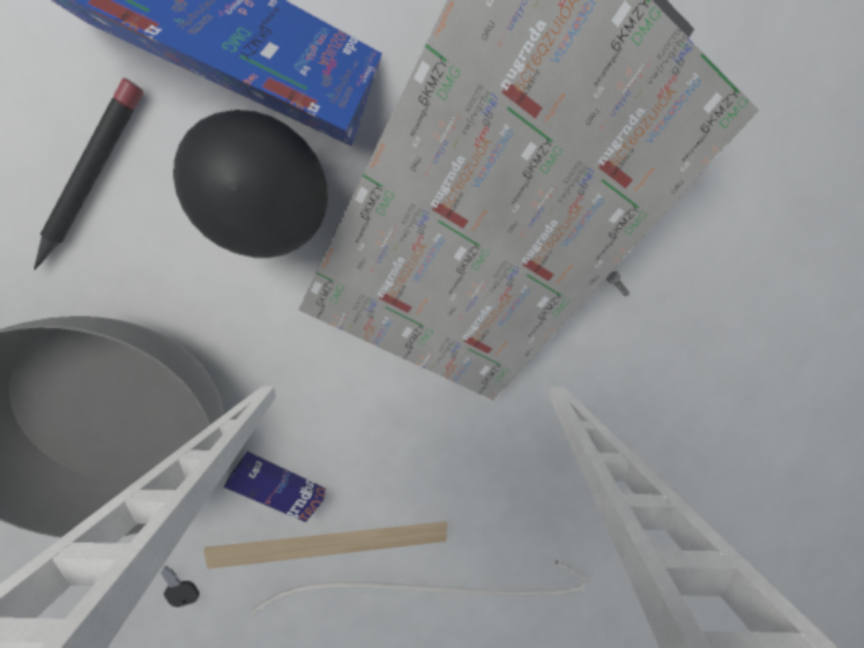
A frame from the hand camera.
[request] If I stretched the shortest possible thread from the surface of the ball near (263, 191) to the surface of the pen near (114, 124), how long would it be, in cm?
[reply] About 4.6 cm
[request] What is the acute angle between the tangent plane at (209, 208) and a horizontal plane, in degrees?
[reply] About 26 degrees
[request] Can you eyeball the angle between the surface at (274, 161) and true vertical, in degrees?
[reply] About 54 degrees
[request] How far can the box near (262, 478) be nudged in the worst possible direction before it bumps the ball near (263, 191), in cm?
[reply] About 15.3 cm
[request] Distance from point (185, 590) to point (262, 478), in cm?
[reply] About 13.7 cm
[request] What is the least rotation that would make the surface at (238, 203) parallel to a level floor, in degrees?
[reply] About 10 degrees
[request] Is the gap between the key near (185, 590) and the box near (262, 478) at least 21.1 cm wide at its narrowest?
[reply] No
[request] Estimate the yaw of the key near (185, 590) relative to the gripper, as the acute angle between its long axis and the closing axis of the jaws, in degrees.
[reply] About 80 degrees
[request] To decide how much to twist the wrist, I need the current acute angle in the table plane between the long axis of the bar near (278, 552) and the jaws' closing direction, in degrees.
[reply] About 3 degrees
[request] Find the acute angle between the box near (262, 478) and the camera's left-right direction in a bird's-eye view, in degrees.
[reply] About 38 degrees
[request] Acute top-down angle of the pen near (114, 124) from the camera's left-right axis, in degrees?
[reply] About 52 degrees
